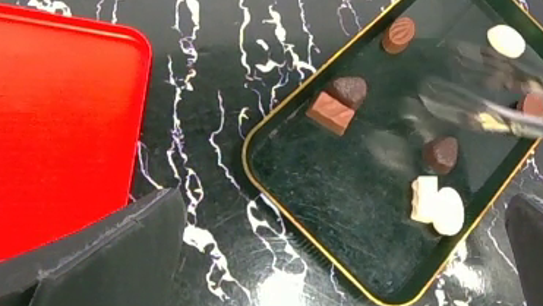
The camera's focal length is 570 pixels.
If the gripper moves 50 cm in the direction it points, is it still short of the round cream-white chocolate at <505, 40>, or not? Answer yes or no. No
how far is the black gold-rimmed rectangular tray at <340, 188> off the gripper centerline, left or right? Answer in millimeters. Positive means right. -10
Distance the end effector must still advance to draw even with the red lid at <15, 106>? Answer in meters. 0.196
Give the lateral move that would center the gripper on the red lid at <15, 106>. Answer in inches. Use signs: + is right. -9.6
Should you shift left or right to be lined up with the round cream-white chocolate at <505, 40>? right
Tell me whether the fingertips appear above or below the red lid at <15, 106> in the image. Below
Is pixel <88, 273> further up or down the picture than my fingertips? Down
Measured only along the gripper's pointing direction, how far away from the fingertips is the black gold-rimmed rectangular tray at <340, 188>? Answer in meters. 0.186
